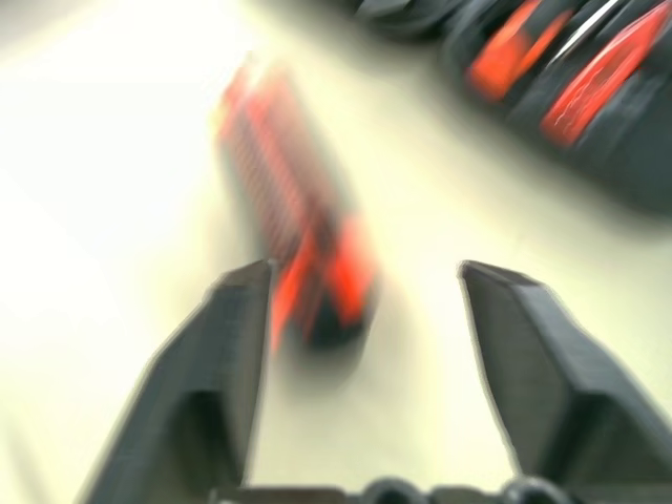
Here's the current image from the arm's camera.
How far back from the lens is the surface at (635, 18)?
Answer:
approximately 21 centimetres
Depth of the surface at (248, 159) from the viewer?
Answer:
approximately 18 centimetres
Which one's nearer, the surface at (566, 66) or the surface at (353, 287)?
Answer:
the surface at (353, 287)
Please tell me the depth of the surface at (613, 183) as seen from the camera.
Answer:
approximately 17 centimetres
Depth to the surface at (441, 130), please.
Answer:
approximately 20 centimetres
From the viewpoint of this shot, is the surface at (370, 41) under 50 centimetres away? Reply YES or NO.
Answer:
YES
